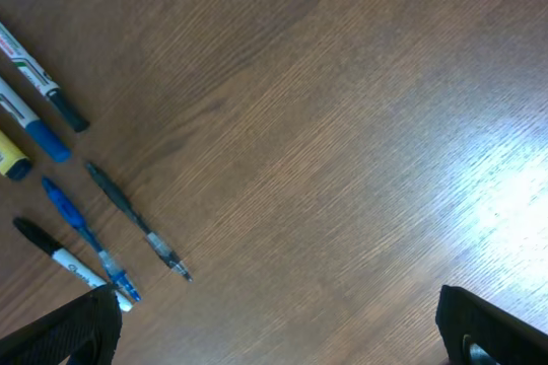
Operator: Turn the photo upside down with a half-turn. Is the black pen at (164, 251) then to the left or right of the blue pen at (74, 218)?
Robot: Left
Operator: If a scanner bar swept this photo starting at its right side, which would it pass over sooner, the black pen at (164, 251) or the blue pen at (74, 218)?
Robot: The black pen
